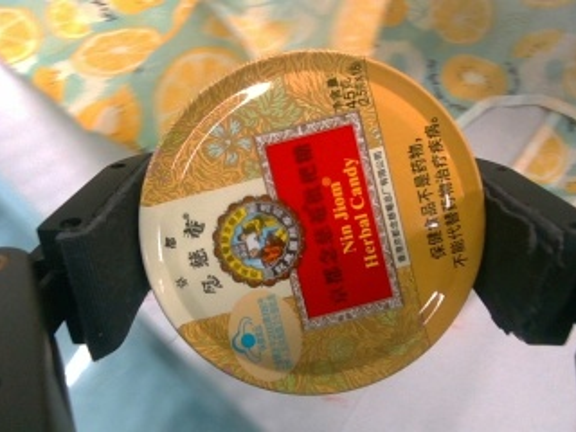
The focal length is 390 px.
Less than 2 inches from the camera: is that where the round candy tin @ 310,220 is?
(A) No
(B) Yes
A

Less than 1 inch from the camera: is that where point 378,220 is?
(A) No
(B) Yes
A

Less than 1 inch from the camera: is that where point 299,386 is?
(A) No
(B) Yes
A

Less than 5 inches from the camera: is that where point 69,251 is?
(A) Yes
(B) No
A

